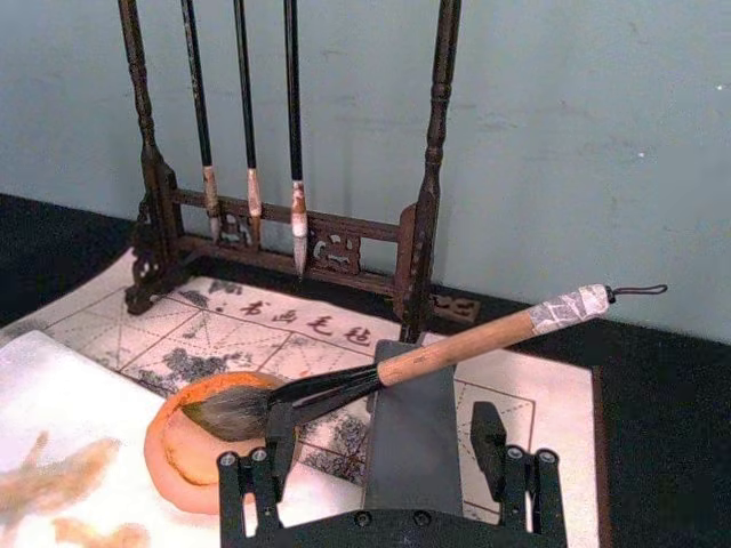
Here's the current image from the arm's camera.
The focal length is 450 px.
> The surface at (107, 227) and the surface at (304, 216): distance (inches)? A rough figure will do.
15 in
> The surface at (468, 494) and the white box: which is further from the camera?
white box not visible
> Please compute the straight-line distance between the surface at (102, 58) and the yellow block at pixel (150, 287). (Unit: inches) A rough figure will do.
not visible
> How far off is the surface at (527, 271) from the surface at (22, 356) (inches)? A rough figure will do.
17 in
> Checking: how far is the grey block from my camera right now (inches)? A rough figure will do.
9 in
